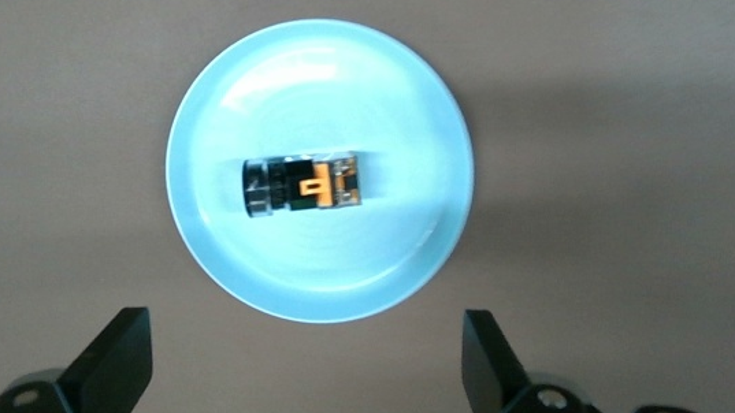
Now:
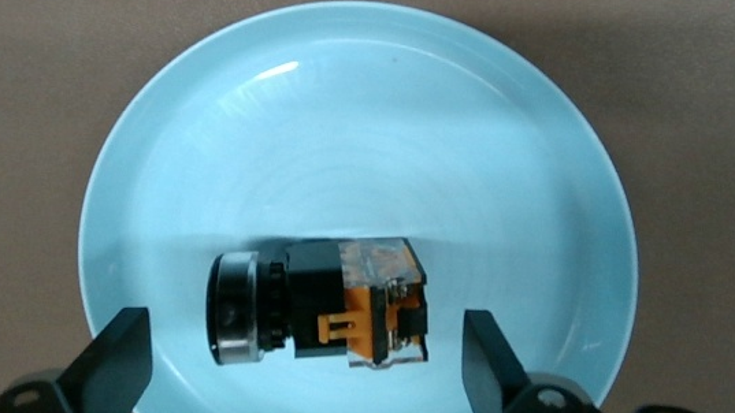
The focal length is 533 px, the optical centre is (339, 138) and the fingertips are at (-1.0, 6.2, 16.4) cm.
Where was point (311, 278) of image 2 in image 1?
[296, 164]
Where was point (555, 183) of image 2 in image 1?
[426, 111]
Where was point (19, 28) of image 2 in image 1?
[125, 46]
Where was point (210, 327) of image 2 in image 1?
[245, 193]
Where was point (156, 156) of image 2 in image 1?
[207, 113]
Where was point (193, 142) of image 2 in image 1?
[227, 104]
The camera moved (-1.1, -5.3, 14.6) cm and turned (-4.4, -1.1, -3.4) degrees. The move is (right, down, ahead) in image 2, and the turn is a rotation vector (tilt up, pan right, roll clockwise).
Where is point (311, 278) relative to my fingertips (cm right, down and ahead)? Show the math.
In image 1: (296, 164)
Lens distortion: small
Without the rotation = (296, 164) rotated by (4.4, 1.1, 3.4) degrees = (306, 121)
Parallax in y = 121 − 278 = -157 px
Pixels from centre = 121 − 138 = -17 px
Depth = (focal length × move down − pixels from centre × move ahead) ÷ parallax = (533 × (-5.3) − (-17) × 14.6) ÷ (-157) = (-2824.9 − (-248.2)) ÷ (-157) = -2576.7 ÷ (-157) = 16.4 cm
Right of the camera = (x − centre x) × depth ÷ focal length = (311 − 339) × 16.4 ÷ 533 = -0.9 cm
Down from the camera = (y − centre y) × depth ÷ focal length = (278 − 138) × 16.4 ÷ 533 = 4.3 cm
Offset = (right, down, depth) − fingertips = (-0.9, 4.3, 16.4) − (-1.0, 6.2, 16.4) = (0.1, -1.9, 0.0) cm
Between the fingers? no
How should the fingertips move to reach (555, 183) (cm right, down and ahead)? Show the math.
In image 1: (426, 111)
Lens distortion: small
Without the rotation = (426, 111) rotated by (4.4, 1.1, 3.4) degrees = (440, 75)
Parallax in x = 440 − 555 = -115 px
Pixels from centre = 440 − 339 = 101 px
Depth = (focal length × move right − pixels from centre × move ahead) ÷ parallax = (533 × (-1.1) − 101 × 14.6) ÷ (-115) = (-586.3 − 1474.6) ÷ (-115) = -2060.9 ÷ (-115) = 17.9 cm
Right of the camera = (x − centre x) × depth ÷ focal length = (555 − 339) × 17.9 ÷ 533 = 7.3 cm
Down from the camera = (y − centre y) × depth ÷ focal length = (183 − 138) × 17.9 ÷ 533 = 1.5 cm
Offset = (right, down, depth) − fingertips = (7.3, 1.5, 17.9) − (-1.0, 6.2, 16.4) = (8.3, -4.7, 1.5) cm
Between the fingers? no
